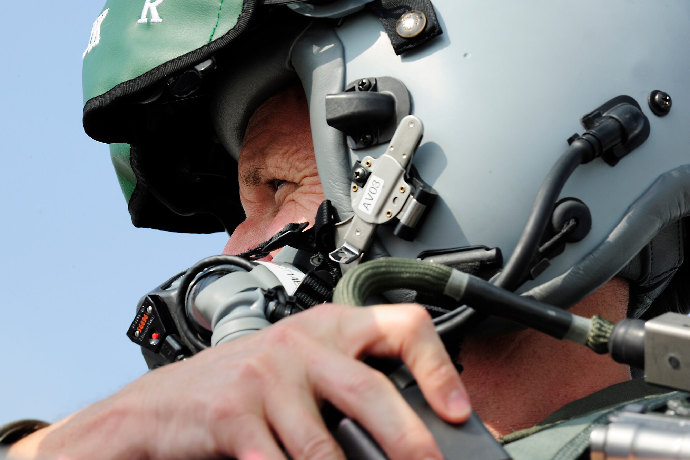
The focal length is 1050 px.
range to the black hose fitting at (615, 129): 62.5 cm
pixel (252, 82) distance from viewpoint: 79.1 cm
pixel (489, 343) distance from viewpoint: 66.5 cm
the metal clip at (381, 190) camera depth: 63.9 cm
pixel (500, 118) camera range: 62.9 cm
lens-to-pixel (166, 82) distance: 74.5 cm
